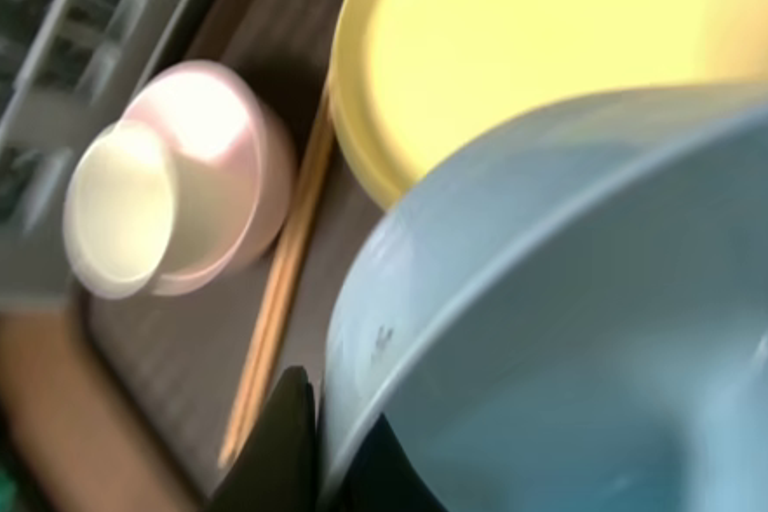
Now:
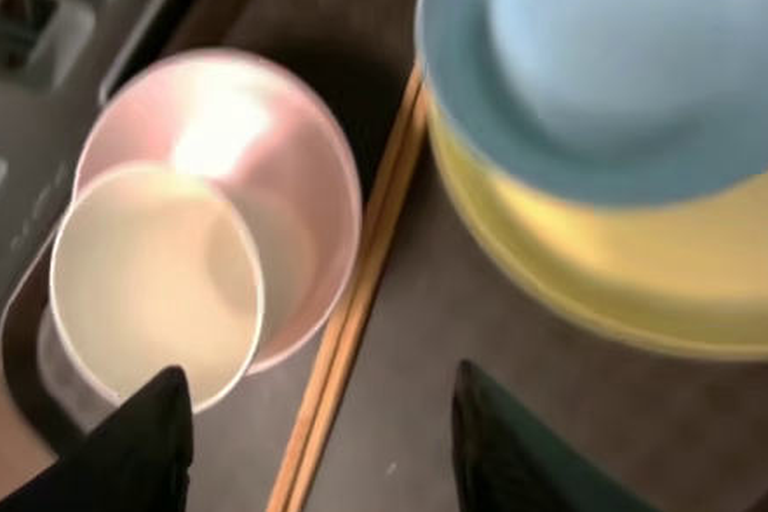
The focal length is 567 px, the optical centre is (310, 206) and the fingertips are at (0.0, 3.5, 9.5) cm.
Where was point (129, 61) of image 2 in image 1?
[145, 82]
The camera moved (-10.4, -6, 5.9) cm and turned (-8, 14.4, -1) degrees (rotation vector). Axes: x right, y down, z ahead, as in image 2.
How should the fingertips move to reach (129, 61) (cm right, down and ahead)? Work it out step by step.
Match in image 1: (145, 82)
Lens distortion: small
With the camera's turn undone = (145, 82) rotated by (8, -14.4, 1) degrees = (-35, -30)
Disparity in x = -35 - 129 = -164 px
Pixels from centre = -35 - 310 = -345 px
Depth = (focal length × move right - pixels from centre × move ahead) / disparity = (567 × (-10.4) - (-345) × 5.9) / (-164) = (-5896.8 - (-2035.5)) / (-164) = -3861.3 / (-164) = 23.5 cm
Right of the camera = (x - centre x) × depth / focal length = (129 - 310) × 23.5 / 567 = -7.5 cm
Down from the camera = (y - centre y) × depth / focal length = (61 - 206) × 23.5 / 567 = -6.0 cm
From the fingertips = (right, down, depth) - fingertips = (-7.5, -6.0, 23.5) - (0.0, 3.5, 9.5) = (-7.5, -9.5, 14.0) cm
Between the fingers? no
